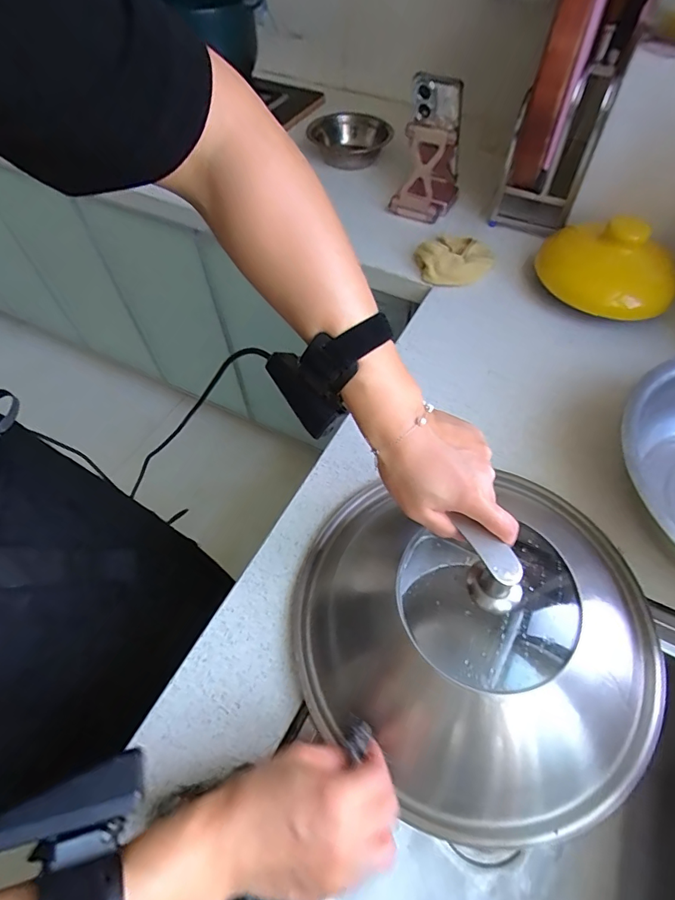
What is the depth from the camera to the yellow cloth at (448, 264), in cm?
71.7
